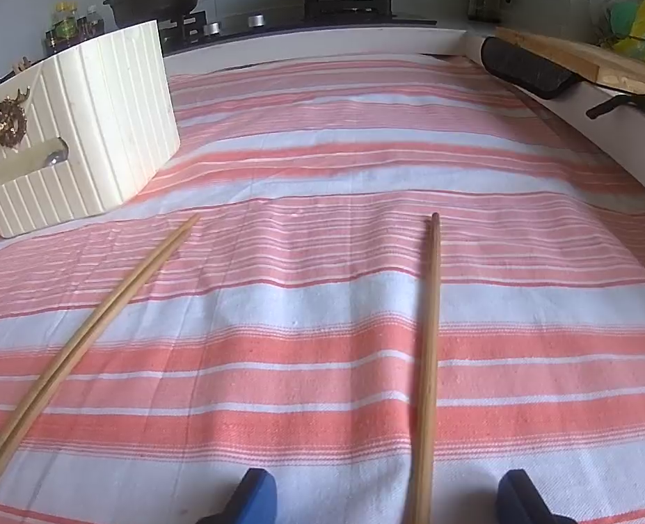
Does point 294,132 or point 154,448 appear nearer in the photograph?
point 154,448

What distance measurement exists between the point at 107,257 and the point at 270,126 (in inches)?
7.28

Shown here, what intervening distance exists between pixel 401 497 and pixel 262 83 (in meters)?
0.550

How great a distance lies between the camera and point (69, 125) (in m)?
0.241

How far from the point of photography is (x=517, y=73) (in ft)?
1.388

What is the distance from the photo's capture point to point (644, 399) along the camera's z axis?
0.115 m

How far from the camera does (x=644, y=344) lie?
0.135m

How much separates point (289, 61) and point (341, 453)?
2.153ft

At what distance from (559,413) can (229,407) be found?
0.111 metres

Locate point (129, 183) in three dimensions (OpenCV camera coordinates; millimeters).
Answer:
(-140, -63, 287)

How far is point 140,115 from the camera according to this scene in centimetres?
29.3

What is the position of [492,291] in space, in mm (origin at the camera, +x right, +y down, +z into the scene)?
(71, 11, 169)

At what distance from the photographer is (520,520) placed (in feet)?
0.255

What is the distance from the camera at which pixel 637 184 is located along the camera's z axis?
25.4 cm

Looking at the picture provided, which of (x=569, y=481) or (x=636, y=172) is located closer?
(x=569, y=481)

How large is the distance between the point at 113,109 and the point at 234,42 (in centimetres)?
47.5

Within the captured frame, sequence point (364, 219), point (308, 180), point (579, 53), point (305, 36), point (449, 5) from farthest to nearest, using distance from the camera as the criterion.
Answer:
1. point (449, 5)
2. point (305, 36)
3. point (579, 53)
4. point (308, 180)
5. point (364, 219)

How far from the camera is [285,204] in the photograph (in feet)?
0.804

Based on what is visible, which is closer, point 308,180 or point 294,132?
point 308,180

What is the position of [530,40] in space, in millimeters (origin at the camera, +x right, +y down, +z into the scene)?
(221, -273, 408)

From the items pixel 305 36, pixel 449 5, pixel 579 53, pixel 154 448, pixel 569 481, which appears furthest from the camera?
pixel 449 5

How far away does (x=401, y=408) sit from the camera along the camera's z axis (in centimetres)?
12.7

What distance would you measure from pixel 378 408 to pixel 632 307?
126 mm
